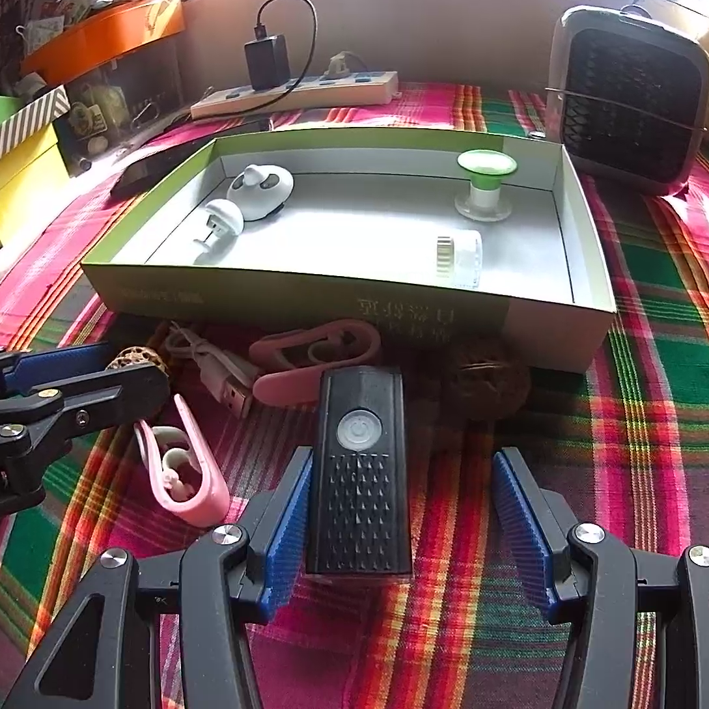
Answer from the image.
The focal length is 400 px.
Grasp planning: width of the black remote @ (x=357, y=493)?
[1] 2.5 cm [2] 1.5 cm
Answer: 1
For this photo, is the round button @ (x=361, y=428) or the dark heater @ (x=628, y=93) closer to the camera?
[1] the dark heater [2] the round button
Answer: 2
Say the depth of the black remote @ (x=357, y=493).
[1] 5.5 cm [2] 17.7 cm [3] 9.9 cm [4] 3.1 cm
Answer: 3
